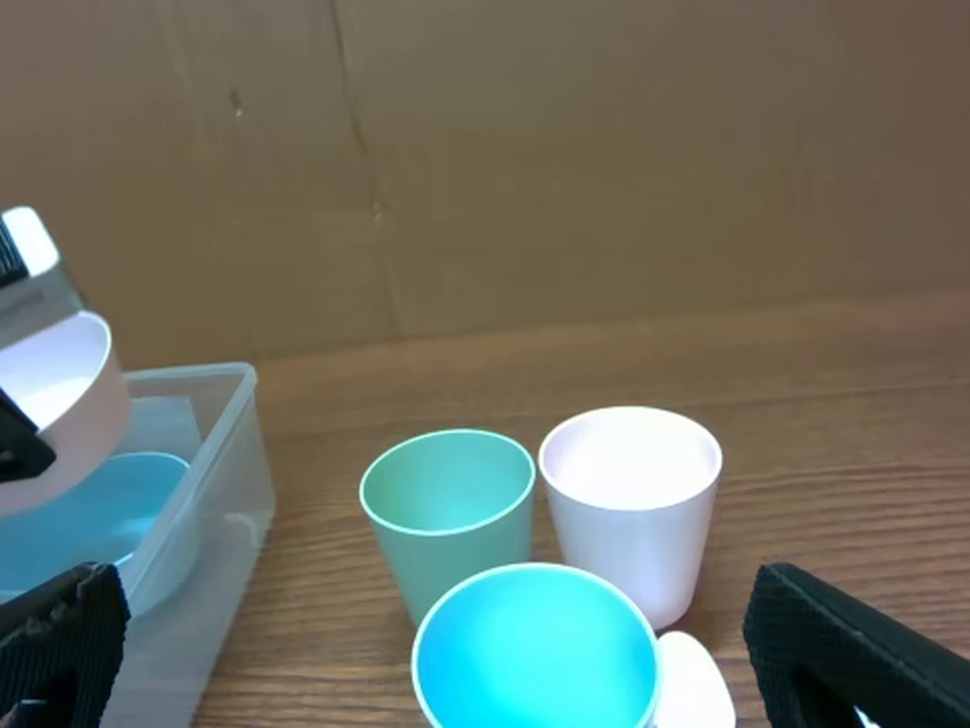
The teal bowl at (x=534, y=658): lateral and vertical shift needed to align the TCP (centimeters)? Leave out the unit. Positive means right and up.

[+3.9, -13.0]

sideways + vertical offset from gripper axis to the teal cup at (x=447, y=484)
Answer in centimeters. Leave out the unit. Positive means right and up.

[+0.9, -12.3]

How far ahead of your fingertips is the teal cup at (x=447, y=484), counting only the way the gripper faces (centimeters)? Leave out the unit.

20.4

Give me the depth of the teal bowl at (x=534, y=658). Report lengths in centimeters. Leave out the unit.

24.2

